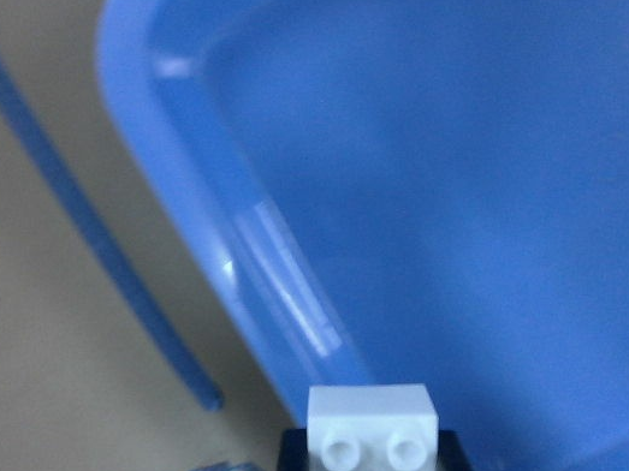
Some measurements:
**Question:** Could you estimate how far the spot at (561,331) is from the camera?
(a) 0.37 m
(b) 0.62 m
(c) 1.04 m
(d) 0.22 m
**Answer:** (d) 0.22 m

**Question:** Which is nearer in depth, the spot at (592,343) or the spot at (290,374)?
(a) the spot at (592,343)
(b) the spot at (290,374)
**Answer:** (b) the spot at (290,374)

**Question:** which one closer to camera, the spot at (494,385) or the spot at (241,250)?
(a) the spot at (494,385)
(b) the spot at (241,250)
**Answer:** (b) the spot at (241,250)

**Question:** What is the depth value of the spot at (338,333)?
(a) 0.08 m
(b) 0.11 m
(c) 0.15 m
(d) 0.22 m
**Answer:** (d) 0.22 m

**Question:** Along the viewing direction, how far away is the spot at (203,91)?
(a) 0.20 m
(b) 0.07 m
(c) 0.12 m
(d) 0.04 m
**Answer:** (a) 0.20 m

